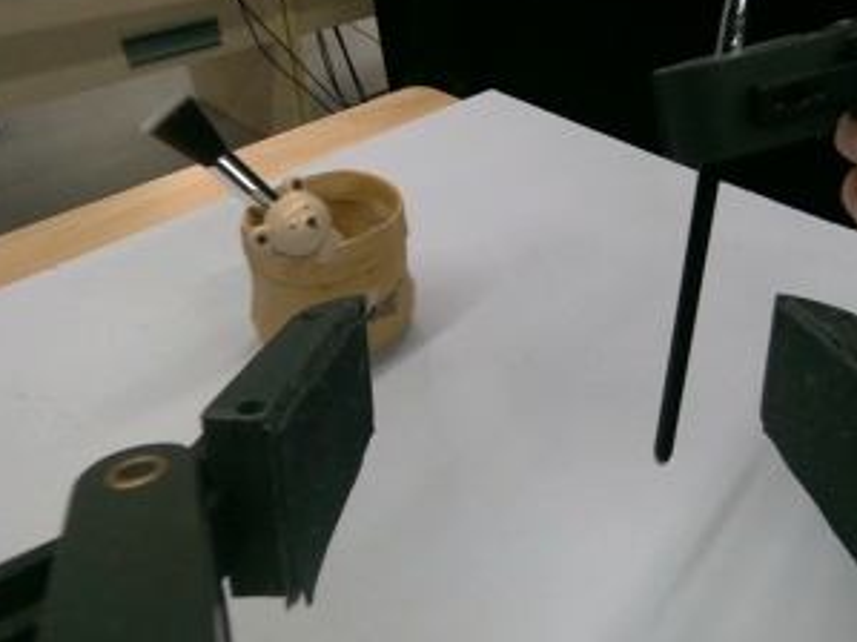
- width of the small cream figurine located at <296, 230>, in mm?
- 31 mm
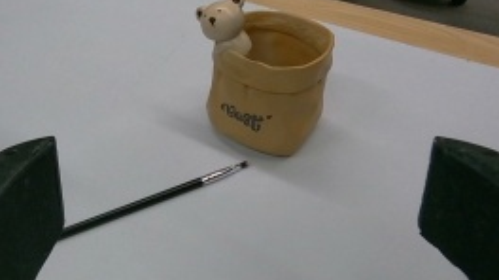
- width of the tan cup, in mm?
- 71 mm
